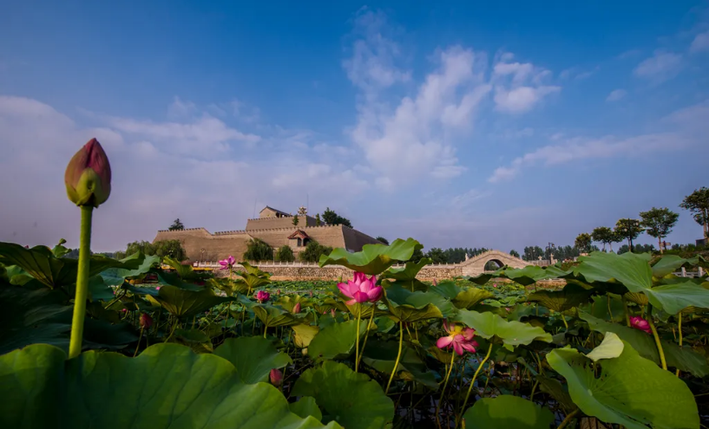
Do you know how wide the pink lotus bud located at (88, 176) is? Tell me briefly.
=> 7.1 centimeters
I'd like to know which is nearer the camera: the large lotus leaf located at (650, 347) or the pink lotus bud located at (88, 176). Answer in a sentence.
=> It's the pink lotus bud.
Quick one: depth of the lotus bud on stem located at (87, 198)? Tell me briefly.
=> Approximately 59.6 centimeters.
